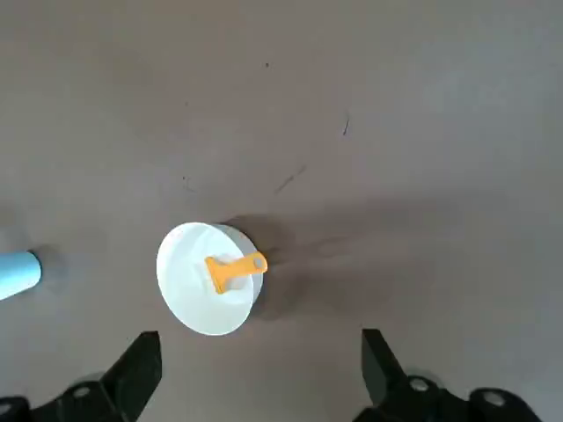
What depth would a depth sensor at the camera report for the spot at pixel [544, 201]?
10.1 inches
Range to the spot at pixel [307, 35]?
12.1 inches
How far off is the round cream-white dish near [209, 291] from whoever took this picture?
15.3 inches
How distant is the round cream-white dish near [209, 291] from the spot at pixel [391, 329]?
7.9 inches
Could you check which is nearer to the camera, the spot at pixel [115, 223] or the spot at pixel [391, 329]?
the spot at pixel [391, 329]
Measure the spot at pixel [307, 35] to the spot at pixel [481, 33], straight line.
5.5 inches
